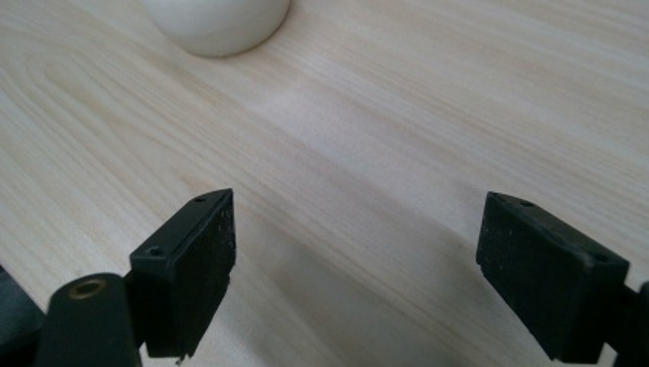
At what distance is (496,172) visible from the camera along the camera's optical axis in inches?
4.76

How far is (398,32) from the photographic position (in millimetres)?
146

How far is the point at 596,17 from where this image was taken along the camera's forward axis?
13.8cm

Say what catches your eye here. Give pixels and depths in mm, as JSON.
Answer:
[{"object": "soap bar", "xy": [218, 23], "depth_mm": 131}]

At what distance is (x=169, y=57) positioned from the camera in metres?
0.157

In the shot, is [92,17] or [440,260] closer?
[440,260]

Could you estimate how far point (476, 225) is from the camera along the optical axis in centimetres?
11.6

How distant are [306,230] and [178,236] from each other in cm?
5.9

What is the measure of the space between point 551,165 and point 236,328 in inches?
4.94

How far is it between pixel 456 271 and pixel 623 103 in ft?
0.301

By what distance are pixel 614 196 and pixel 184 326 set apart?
138 millimetres

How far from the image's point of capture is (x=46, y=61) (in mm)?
165

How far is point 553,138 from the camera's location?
12.3cm

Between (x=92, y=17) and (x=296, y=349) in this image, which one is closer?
(x=296, y=349)

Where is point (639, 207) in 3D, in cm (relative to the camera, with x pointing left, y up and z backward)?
(-10.6, -0.8, -11.2)

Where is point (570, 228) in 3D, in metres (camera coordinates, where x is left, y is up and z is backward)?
(-0.052, -0.010, -0.069)

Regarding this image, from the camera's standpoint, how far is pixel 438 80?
0.136m

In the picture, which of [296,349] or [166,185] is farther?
[166,185]
